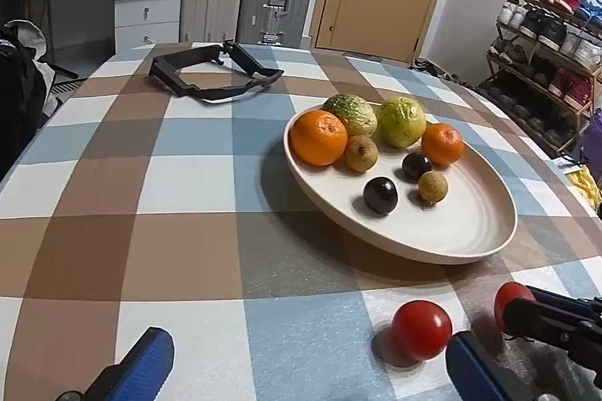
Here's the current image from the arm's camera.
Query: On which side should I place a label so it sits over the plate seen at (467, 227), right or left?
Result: Right.
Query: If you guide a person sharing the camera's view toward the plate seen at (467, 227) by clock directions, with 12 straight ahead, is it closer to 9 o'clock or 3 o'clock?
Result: 3 o'clock.
